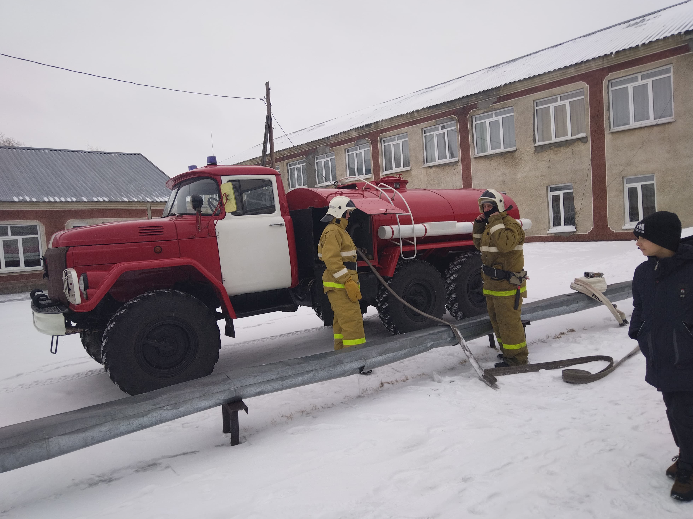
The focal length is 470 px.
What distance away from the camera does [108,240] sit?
465cm

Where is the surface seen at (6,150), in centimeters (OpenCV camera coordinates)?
(-1450, -466, 2006)

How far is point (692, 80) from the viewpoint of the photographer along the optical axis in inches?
522

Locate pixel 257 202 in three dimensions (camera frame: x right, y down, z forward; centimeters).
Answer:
(-106, -68, 560)

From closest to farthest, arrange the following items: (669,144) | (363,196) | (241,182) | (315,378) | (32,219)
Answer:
(315,378) < (241,182) < (363,196) < (669,144) < (32,219)

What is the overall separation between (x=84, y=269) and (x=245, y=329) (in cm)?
372

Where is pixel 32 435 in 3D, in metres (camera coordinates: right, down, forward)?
(-2.02, 1.14, 3.04)

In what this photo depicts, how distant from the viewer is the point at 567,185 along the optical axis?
16.1 metres

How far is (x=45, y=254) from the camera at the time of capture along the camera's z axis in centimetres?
520

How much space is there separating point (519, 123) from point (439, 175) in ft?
12.6

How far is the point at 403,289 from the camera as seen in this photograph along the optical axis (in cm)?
652

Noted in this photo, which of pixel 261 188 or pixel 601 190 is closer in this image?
pixel 261 188

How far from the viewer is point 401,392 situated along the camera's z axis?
450 cm

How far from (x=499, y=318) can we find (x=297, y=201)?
9.93ft

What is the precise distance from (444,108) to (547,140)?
4.36m

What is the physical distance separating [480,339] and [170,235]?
425 cm

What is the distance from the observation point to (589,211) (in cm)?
1551

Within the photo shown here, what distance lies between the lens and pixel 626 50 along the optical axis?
1413cm

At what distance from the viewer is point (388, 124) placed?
68.2 ft

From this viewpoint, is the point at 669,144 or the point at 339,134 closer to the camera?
the point at 669,144

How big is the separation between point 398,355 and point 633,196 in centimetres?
1355

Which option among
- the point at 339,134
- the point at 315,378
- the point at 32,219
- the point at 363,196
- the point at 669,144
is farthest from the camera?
the point at 339,134
